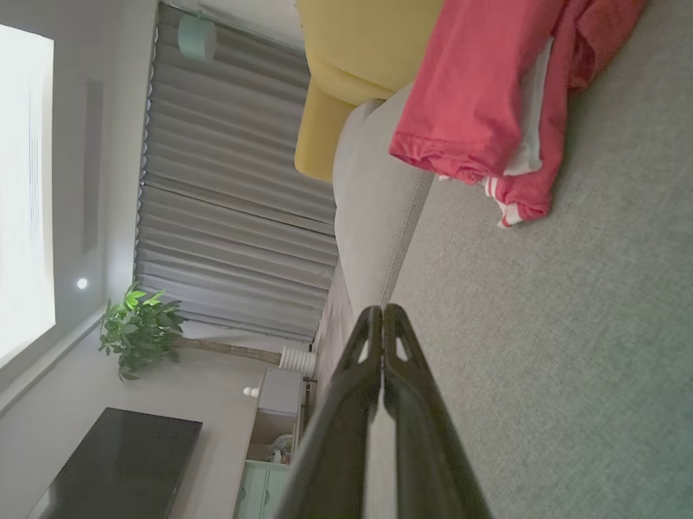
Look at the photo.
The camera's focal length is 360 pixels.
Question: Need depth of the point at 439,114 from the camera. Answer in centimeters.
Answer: 24.8 centimeters

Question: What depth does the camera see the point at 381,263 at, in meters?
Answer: 0.642 meters

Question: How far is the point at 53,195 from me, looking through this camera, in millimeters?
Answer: 2910 millimeters

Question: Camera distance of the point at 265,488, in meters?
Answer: 2.157 meters

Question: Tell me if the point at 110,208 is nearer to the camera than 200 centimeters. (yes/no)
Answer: no

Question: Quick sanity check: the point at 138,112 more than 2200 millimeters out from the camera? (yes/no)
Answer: yes

